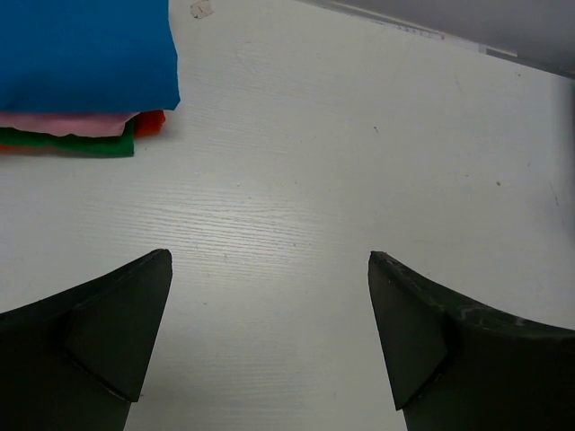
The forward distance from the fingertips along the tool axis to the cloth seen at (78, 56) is nineteen centimetres.
